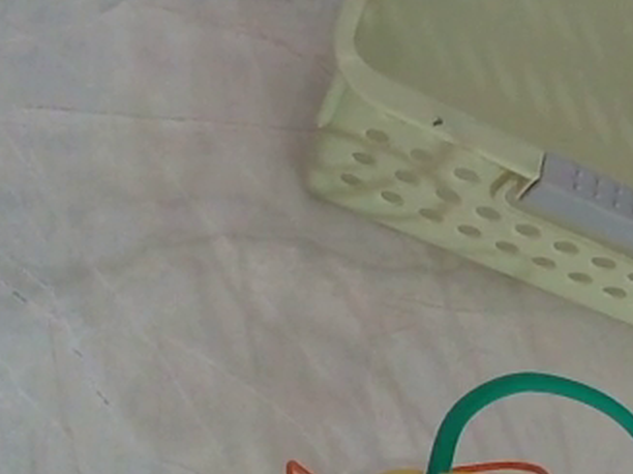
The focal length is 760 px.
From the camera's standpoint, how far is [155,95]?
27.4cm

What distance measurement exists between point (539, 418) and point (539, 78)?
14.7cm

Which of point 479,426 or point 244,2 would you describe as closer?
point 479,426

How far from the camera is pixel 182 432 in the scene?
0.231 meters

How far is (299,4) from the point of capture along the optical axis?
0.307m

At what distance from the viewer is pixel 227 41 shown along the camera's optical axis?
0.291 m

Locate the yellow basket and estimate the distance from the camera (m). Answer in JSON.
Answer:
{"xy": [630, 237], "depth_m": 0.204}

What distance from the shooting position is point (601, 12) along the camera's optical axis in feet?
1.139

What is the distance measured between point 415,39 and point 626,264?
0.131 meters

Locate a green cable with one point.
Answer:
(564, 387)

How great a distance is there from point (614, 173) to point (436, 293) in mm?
103

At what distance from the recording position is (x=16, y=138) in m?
0.256

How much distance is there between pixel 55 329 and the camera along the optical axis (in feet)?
0.770

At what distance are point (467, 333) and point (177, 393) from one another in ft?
0.328

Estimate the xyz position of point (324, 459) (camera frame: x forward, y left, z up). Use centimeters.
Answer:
(23.7, -0.3, -6.9)

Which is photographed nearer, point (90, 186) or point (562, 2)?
point (90, 186)

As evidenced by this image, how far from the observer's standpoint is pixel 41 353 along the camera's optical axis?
9.11 inches

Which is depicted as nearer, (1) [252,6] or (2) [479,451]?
(2) [479,451]

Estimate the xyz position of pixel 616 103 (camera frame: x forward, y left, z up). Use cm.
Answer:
(32.5, -13.4, 6.0)
